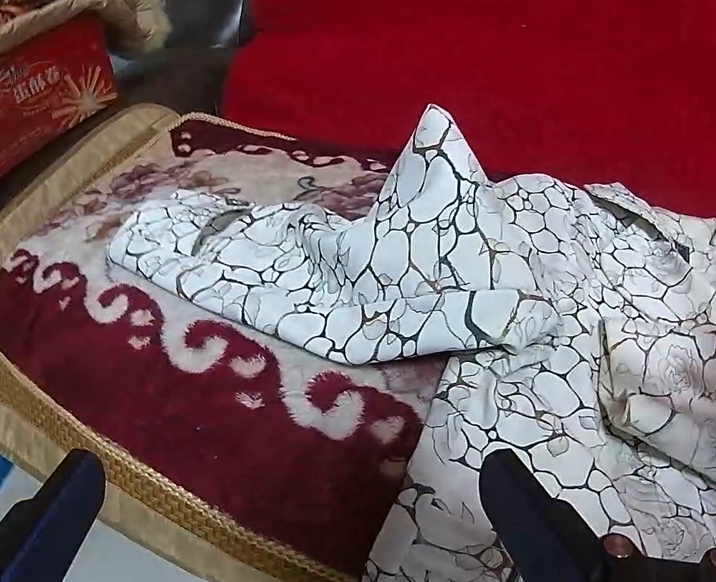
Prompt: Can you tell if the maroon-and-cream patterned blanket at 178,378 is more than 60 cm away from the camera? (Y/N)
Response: N.

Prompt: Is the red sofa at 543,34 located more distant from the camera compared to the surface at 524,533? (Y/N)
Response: Y.

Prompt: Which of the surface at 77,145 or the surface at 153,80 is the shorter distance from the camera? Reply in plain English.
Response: The surface at 77,145, I think.

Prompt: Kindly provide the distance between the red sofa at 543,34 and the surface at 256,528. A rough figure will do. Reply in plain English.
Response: approx 64 cm

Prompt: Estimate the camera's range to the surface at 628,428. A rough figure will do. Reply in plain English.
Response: Maybe 22 cm.

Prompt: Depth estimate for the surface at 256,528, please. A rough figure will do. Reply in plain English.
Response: 22 cm, roughly.

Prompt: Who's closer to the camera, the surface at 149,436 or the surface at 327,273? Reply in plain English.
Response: The surface at 149,436, by the look of it.

